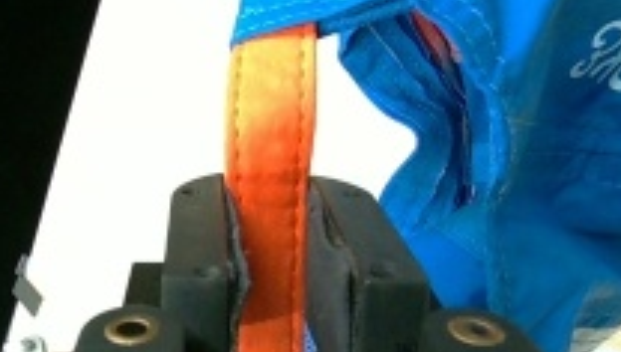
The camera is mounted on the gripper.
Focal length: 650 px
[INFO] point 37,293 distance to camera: 55.2 cm
